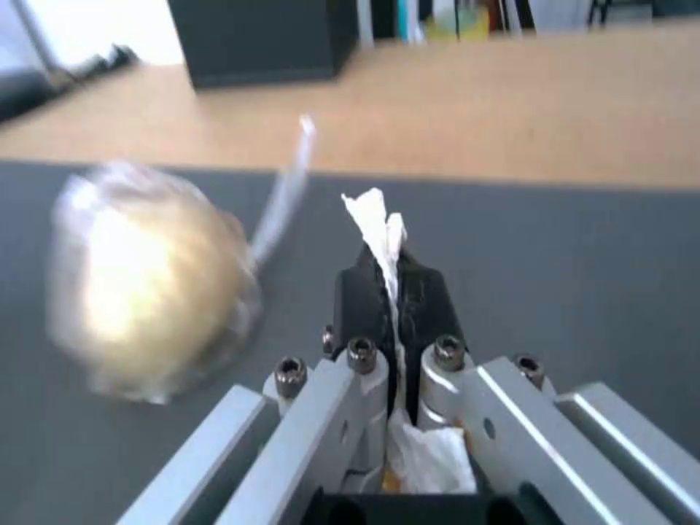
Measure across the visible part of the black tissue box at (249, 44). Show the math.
Real size: about 21.0 cm
Edges: (181, 44), (355, 44)
Size in pixels = 355 - 181 = 174 px
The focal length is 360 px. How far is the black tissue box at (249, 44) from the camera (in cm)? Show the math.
Depth = focal length * real size / size in pixels = 360 * 21.0 / 174 = 43.4 cm
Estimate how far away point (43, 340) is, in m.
0.214
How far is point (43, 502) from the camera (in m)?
0.154
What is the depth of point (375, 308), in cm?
10.8
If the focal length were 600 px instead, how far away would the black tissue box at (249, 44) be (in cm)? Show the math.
Depth = focal length * real size / size in pixels = 600 * 21.0 / 174 = 72.4 cm
